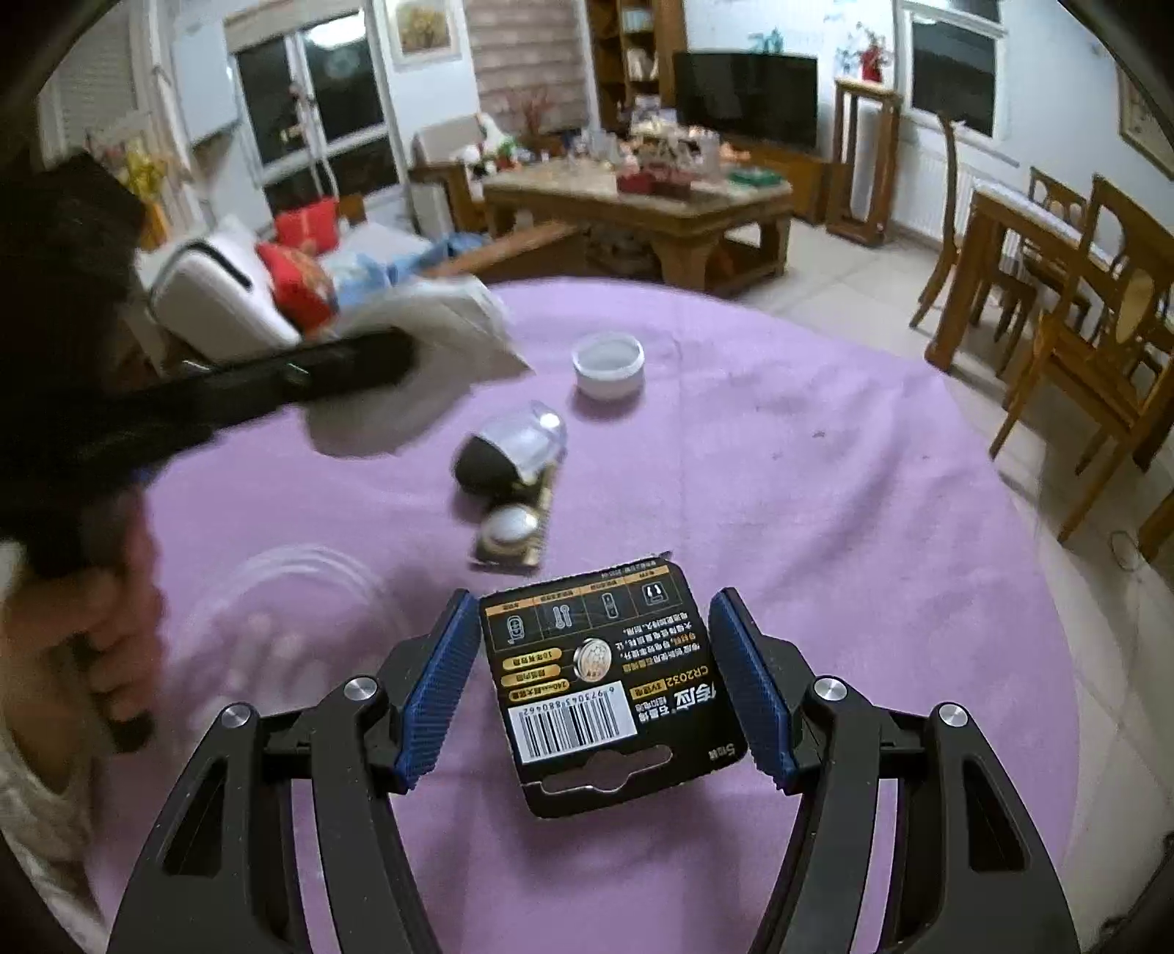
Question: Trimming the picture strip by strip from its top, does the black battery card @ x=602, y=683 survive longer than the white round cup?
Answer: yes

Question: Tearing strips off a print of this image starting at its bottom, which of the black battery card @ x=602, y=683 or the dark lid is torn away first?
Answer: the black battery card

